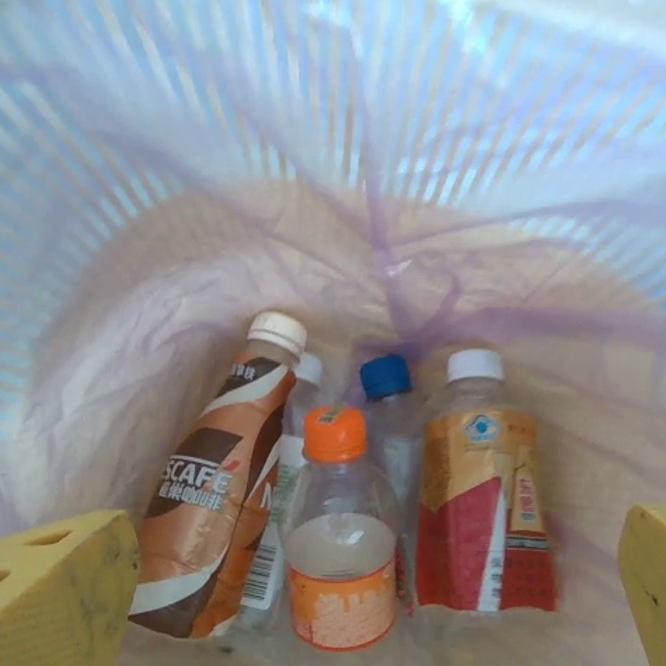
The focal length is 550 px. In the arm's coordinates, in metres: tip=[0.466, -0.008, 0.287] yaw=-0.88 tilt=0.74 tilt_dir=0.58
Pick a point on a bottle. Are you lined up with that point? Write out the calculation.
Bottle: at (209, 508)
Where the gripper would land if lowered straight down: (343, 511)
Gap right in the image: about -0.062 m
Gap up in the image: about 0.002 m
Image right, in the arm's axes = (cos(yaw), sin(yaw)) = (cos(-0.88), sin(-0.88)) = (0.637, -0.771)
Image up, in the arm's axes = (-sin(yaw), cos(yaw)) = (0.771, 0.637)
Move = gap right * image right + gap up * image up = -0.062 * (0.637, -0.771) + 0.002 * (0.771, 0.637) = (-0.038, 0.049) m
New position = tip + move = (0.466, -0.008) + (-0.038, 0.049) = (0.428, 0.041) m
Distance to move = sqrt((-0.038)^2 + 0.049^2) = 0.062 m
Lined up (within 0.02 m)? 0.062 >= 0.02, so no
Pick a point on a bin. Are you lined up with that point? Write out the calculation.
Bin: at (567, 181)
Where the gripper would land if lowered straight down: (343, 511)
Gap right in the image: about 0.061 m
Gap up in the image: about 0.095 m
Image right, in the arm's axes = (cos(yaw), sin(yaw)) = (cos(-0.88), sin(-0.88)) = (0.637, -0.771)
Image up, in the arm's axes = (-sin(yaw), cos(yaw)) = (0.771, 0.637)
Move = gap right * image right + gap up * image up = 0.061 * (0.637, -0.771) + 0.095 * (0.771, 0.637) = (0.112, 0.013) m
New position = tip + move = (0.466, -0.008) + (0.112, 0.013) = (0.578, 0.005) m
Distance to move = sqrt(0.112^2 + 0.013^2) = 0.113 m
Lined up (within 0.02 m)? 0.113 >= 0.02, so no
